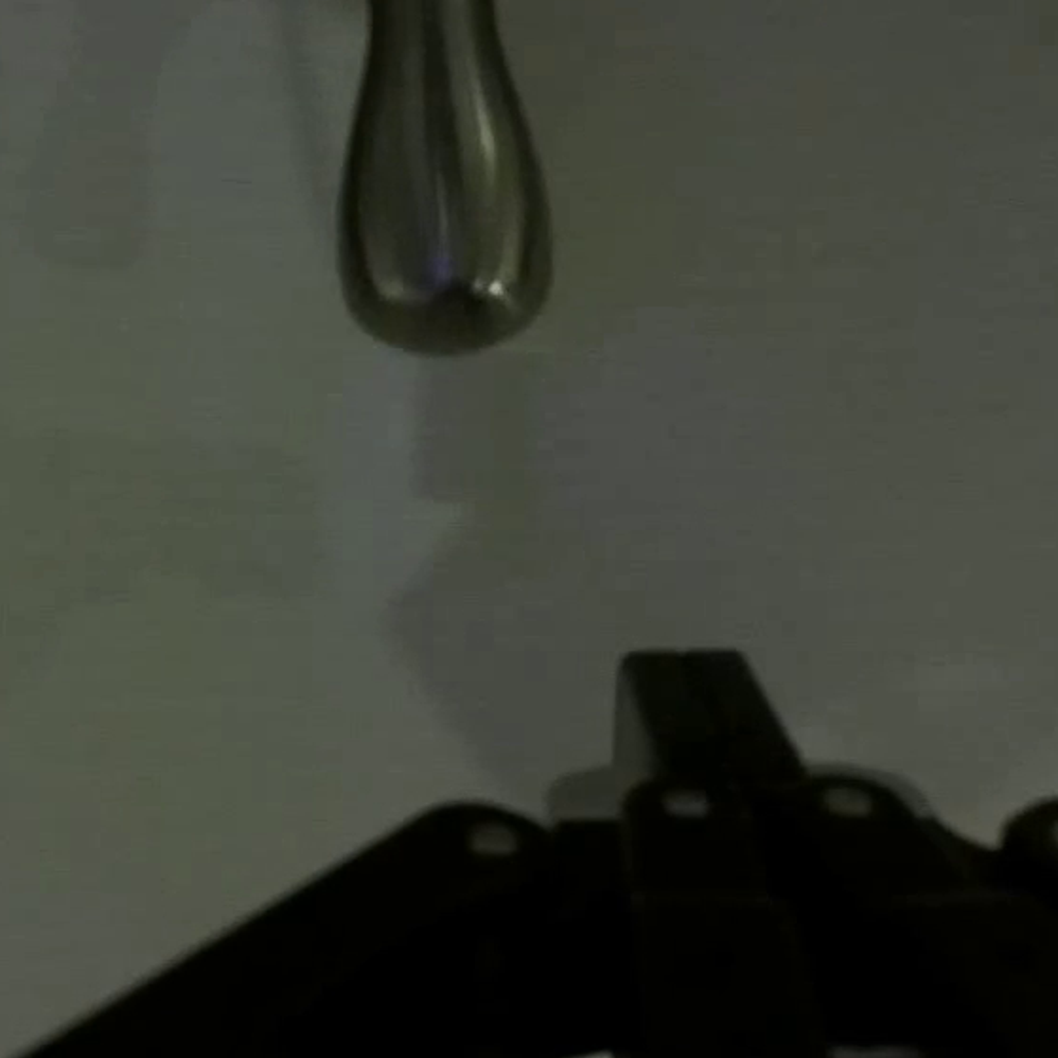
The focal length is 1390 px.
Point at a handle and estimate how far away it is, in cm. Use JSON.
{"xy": [445, 220], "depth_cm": 17.9}
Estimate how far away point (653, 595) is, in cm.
32.9
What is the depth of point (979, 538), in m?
0.32
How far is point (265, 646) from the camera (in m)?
0.33
